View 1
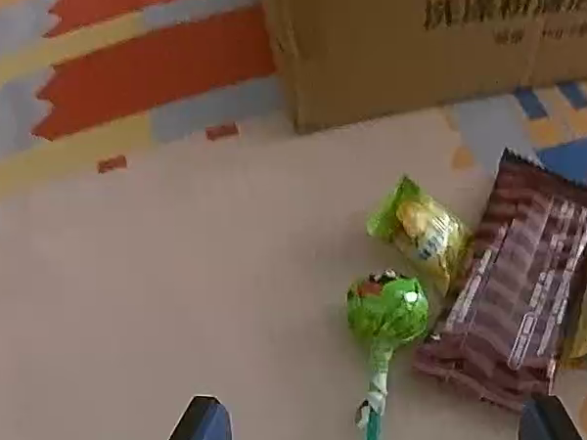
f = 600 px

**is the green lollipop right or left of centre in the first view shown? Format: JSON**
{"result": "right"}

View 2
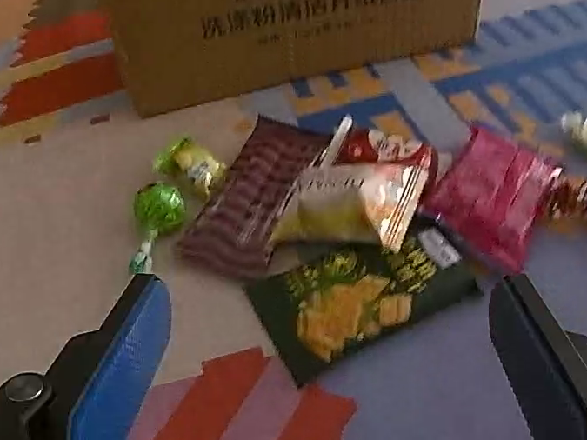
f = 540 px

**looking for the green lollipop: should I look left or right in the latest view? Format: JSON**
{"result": "left"}

